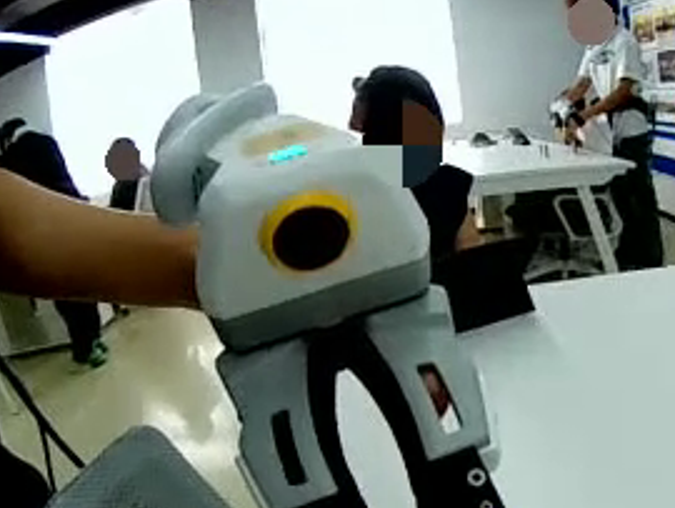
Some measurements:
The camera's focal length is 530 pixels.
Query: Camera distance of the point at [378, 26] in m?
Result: 4.41 m.
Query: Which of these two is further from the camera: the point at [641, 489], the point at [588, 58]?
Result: The point at [588, 58], by depth.
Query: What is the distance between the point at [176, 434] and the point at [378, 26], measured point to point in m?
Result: Somewhere around 3.74 m.
